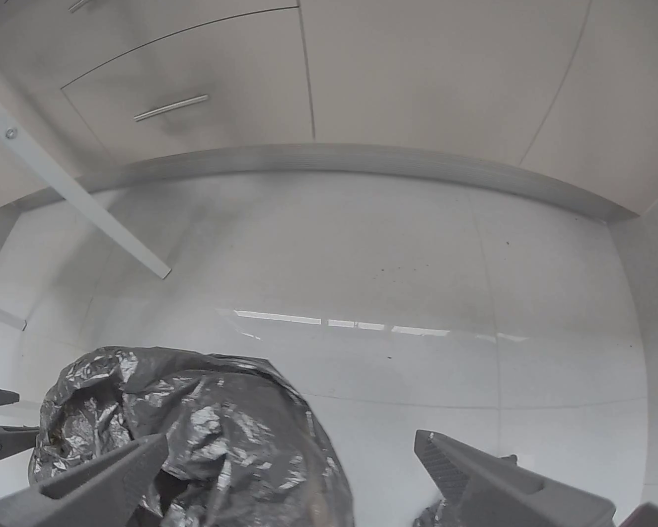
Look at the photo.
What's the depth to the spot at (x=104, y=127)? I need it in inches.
14.8 in

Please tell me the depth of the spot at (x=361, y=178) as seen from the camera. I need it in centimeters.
56.0 cm

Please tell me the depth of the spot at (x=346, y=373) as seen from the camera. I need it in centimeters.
35.5 cm

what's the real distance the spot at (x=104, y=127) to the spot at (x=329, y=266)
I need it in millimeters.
535 mm

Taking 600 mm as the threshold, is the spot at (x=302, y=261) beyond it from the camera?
nope

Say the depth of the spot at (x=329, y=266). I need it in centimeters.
44.6 cm

